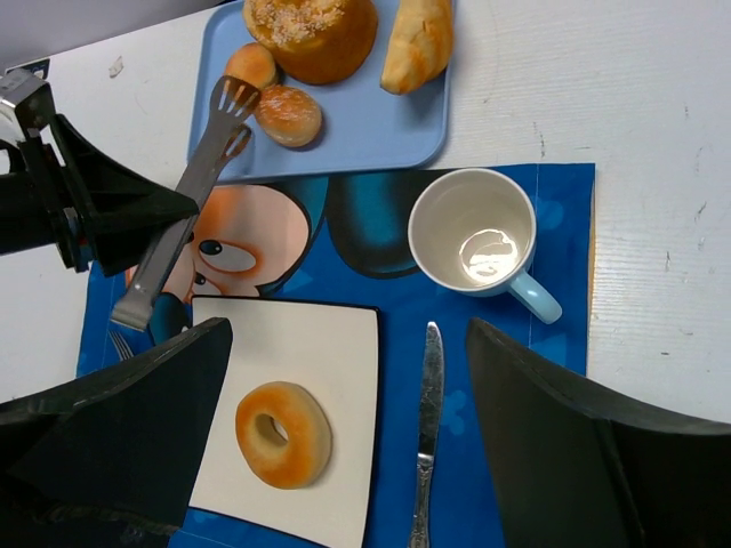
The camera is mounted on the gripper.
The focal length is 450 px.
farther from lens, the long roll near 417,47 or the blue tray near 377,130: The blue tray.
the white plate near 332,378 z-depth: 410 mm.
camera-to-point 145,155 distance: 567 mm.
depth reading for the large sugared bun near 311,27: 392 mm.
the mug near 474,234 distance from viewpoint: 374 mm.
the small round roll near 288,114 distance from lens: 432 mm.
the blue placemat near 457,365 z-depth: 377 mm.
point 470,485 distance from viewpoint: 360 mm.
